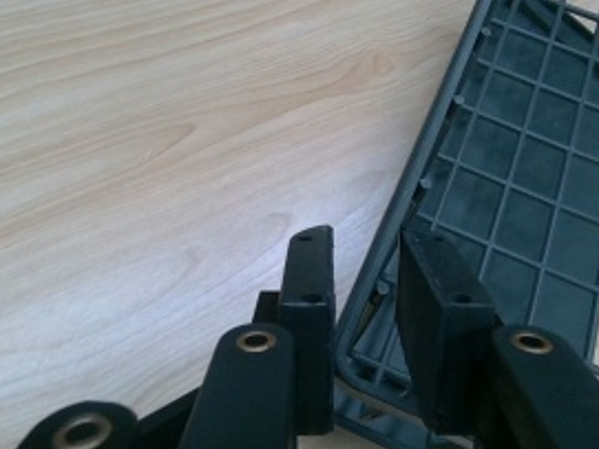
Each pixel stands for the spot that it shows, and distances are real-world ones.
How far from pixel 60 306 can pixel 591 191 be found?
220mm

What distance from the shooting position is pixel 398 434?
0.146 metres

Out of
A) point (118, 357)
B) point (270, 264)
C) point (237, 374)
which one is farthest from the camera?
point (270, 264)

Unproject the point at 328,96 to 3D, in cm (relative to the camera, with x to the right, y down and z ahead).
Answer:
(1.5, -6.4, 24.4)

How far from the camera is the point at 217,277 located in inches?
7.76

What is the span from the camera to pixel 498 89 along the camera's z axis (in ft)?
0.691

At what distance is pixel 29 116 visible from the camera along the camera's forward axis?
0.745ft

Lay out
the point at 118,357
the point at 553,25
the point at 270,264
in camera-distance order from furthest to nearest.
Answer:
the point at 553,25 → the point at 270,264 → the point at 118,357

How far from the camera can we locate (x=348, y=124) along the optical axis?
0.236 m

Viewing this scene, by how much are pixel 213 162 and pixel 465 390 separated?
16.9 centimetres

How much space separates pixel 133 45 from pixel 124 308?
0.140 metres

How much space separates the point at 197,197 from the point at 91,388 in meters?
0.086

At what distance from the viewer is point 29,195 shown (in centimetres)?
20.9

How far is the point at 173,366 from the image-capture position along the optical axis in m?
0.180

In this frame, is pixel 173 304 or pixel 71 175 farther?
pixel 71 175

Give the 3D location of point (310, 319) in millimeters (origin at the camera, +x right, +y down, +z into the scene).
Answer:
(2, 15, 76)

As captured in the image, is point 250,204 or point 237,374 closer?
point 237,374

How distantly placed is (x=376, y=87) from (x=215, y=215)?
0.108 meters

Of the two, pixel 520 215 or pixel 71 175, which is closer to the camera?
pixel 520 215

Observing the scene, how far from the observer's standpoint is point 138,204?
0.210 meters

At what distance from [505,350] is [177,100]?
20.7cm

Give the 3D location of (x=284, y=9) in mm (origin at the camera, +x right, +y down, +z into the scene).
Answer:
(-8, -119, 269)

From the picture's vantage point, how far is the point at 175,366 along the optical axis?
18.0cm
